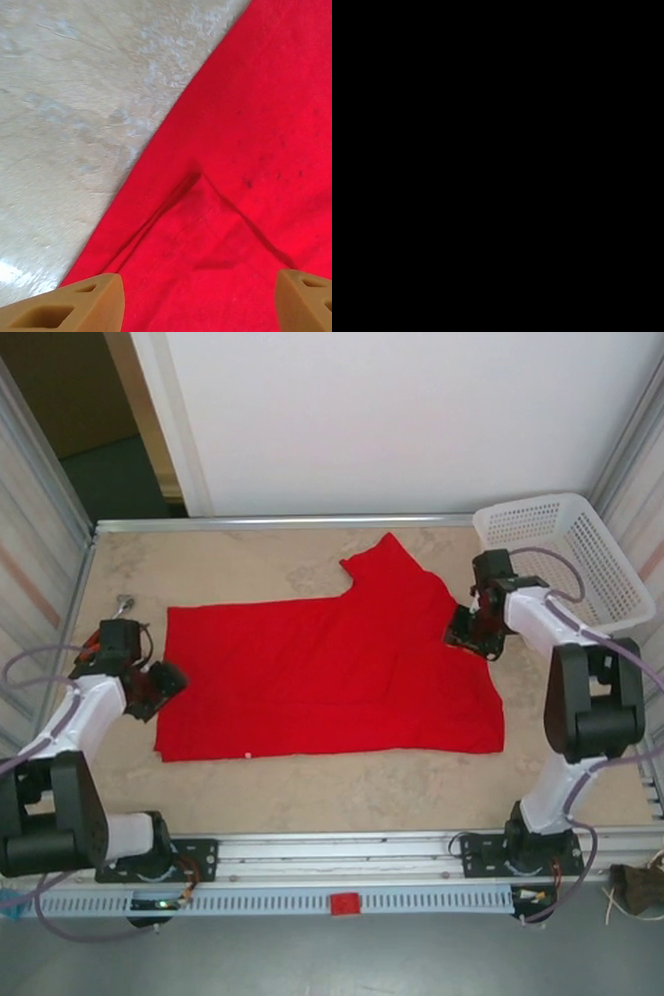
(1) alignment move for the red cloth at pixel (294, 112)?
Solution: right: 5.7 centimetres, up: 3.1 centimetres
(2) What's the distance from my viewpoint to the red cloth at pixel (294, 112)?
Solution: 17.0 centimetres
